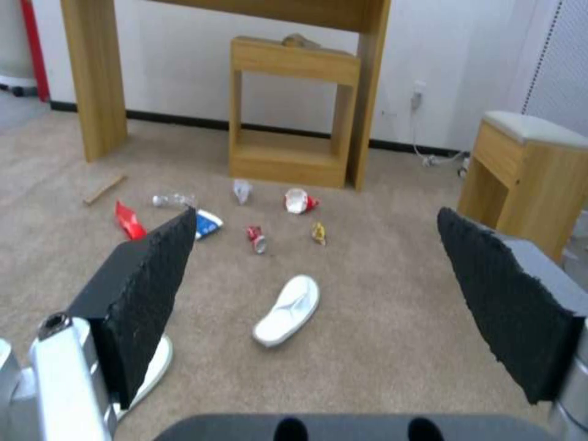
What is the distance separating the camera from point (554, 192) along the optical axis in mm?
977

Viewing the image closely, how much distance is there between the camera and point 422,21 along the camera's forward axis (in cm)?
184.7

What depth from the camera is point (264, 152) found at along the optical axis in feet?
4.985

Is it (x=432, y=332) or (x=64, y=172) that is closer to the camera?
(x=432, y=332)

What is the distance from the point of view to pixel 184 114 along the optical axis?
197.1cm

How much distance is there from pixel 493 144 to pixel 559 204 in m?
0.265

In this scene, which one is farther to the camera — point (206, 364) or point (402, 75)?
point (402, 75)

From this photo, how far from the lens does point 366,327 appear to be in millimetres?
838

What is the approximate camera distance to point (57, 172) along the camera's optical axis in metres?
1.295

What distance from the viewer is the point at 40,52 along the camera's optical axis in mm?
1902

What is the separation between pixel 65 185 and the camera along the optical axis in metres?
1.215

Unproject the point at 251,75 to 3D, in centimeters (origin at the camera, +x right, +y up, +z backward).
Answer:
(-28.3, 70.9, -191.3)

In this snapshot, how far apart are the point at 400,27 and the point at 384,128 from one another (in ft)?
1.599

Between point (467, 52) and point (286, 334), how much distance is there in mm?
1951

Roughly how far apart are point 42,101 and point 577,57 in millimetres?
3117

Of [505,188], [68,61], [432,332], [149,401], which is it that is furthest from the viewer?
[68,61]

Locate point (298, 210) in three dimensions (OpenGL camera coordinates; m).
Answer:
(0.016, 0.030, -1.257)

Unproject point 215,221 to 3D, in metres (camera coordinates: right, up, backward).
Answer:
(-0.297, -0.005, -1.099)

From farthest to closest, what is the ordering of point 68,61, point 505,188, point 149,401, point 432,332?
point 68,61
point 505,188
point 432,332
point 149,401

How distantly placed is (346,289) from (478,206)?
80.5cm

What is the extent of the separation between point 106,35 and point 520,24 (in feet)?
6.941

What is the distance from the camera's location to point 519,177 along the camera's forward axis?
0.978 metres

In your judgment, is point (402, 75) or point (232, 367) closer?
point (232, 367)
